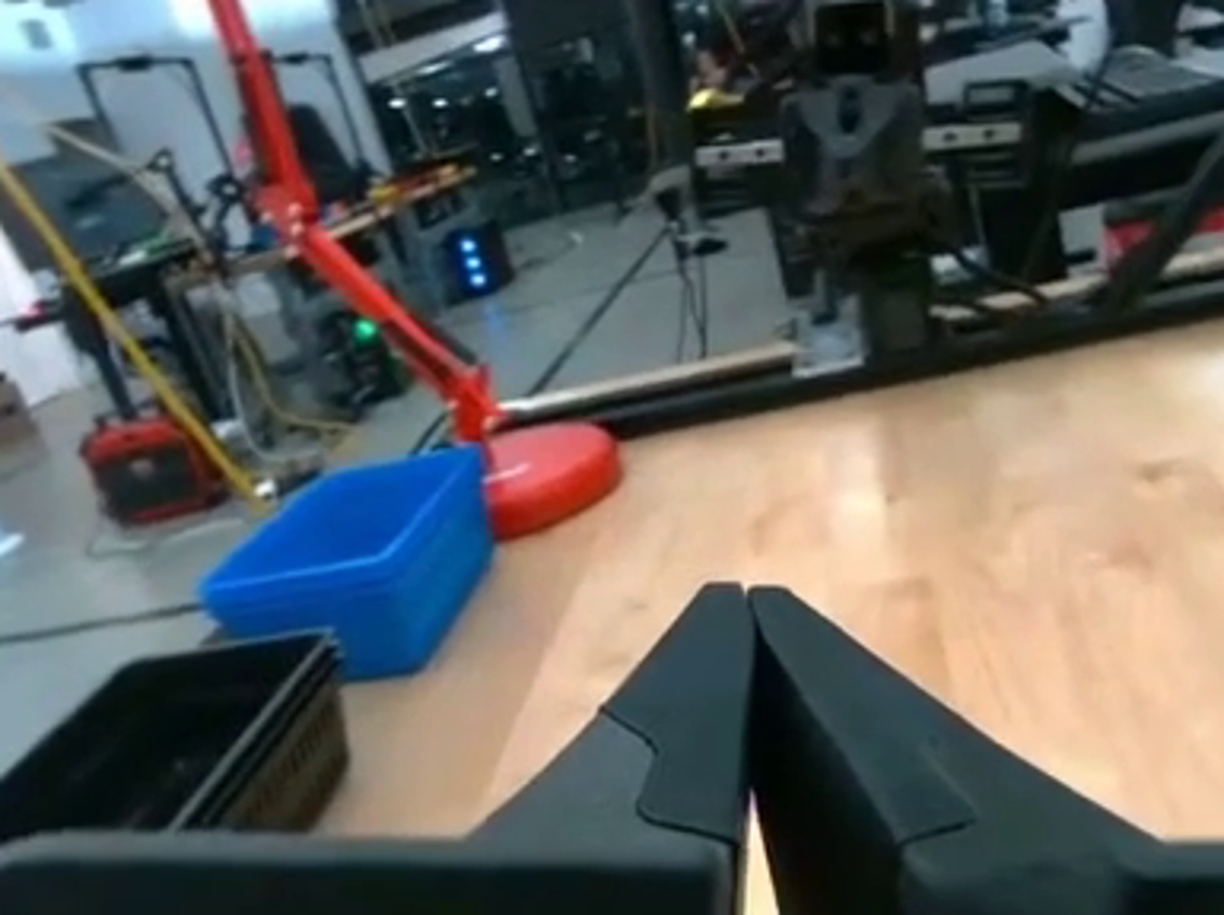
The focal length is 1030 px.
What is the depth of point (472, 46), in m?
4.769
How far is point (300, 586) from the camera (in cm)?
50.4
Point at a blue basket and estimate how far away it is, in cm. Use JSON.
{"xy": [360, 586], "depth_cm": 49.9}
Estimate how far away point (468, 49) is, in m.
4.773
